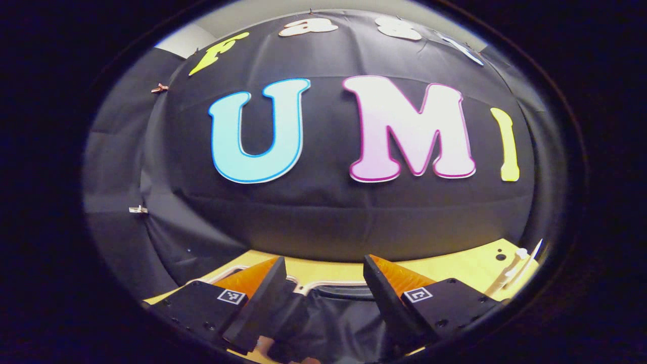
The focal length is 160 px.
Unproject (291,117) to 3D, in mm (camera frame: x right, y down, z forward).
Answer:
(-81, -179, 343)

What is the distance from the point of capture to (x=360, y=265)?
45.7 centimetres

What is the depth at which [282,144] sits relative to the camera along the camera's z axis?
362 millimetres

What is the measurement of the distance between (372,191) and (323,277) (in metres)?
0.31

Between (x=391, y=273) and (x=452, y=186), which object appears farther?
(x=452, y=186)

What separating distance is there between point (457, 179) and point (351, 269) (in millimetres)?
422

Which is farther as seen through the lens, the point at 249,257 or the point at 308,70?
the point at 249,257

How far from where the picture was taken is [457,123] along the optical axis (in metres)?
0.28

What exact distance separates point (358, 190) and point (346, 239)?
16.3cm

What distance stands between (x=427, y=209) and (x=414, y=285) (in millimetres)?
347

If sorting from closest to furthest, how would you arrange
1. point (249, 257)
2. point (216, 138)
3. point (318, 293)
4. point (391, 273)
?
point (391, 273)
point (318, 293)
point (216, 138)
point (249, 257)

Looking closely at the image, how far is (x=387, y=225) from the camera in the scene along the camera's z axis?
386 millimetres

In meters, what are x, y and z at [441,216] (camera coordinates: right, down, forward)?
(0.307, 0.095, 0.356)

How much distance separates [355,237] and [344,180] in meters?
0.18

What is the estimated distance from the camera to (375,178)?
0.35m

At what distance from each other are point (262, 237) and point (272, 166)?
269 millimetres

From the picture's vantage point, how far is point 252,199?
1.384 ft

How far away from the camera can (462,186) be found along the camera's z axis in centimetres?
32.4

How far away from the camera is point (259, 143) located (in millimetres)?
371

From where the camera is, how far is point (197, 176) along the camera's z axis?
1.425ft

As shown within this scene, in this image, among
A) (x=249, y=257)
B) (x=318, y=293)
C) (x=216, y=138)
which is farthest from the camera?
(x=249, y=257)

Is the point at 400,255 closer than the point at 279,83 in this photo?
No

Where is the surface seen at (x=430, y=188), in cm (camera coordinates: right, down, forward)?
(25.1, 0.8, 34.1)
